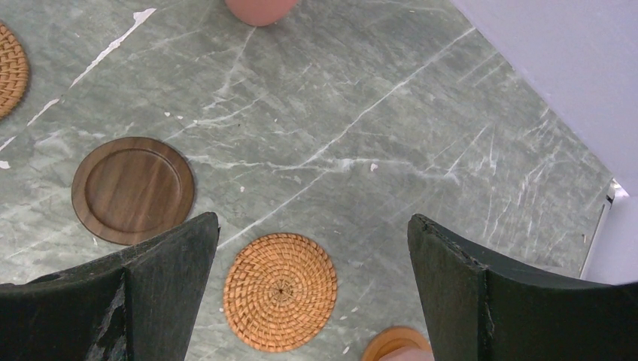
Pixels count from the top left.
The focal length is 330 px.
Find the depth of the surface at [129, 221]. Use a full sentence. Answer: The photo places the surface at [129, 221] at a depth of 10.4 inches.
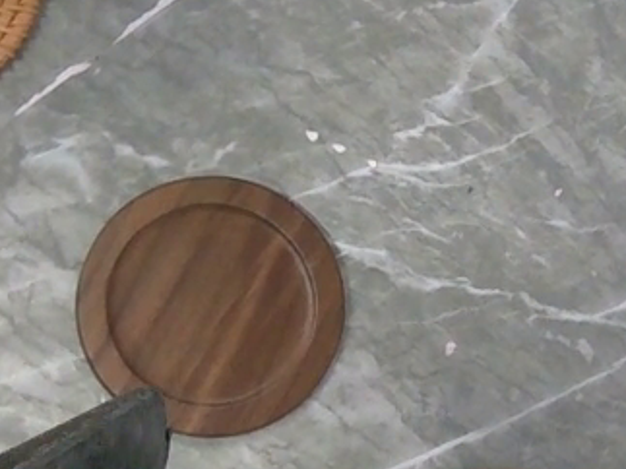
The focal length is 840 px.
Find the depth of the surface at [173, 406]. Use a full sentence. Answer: The photo places the surface at [173, 406] at a depth of 11.4 inches.
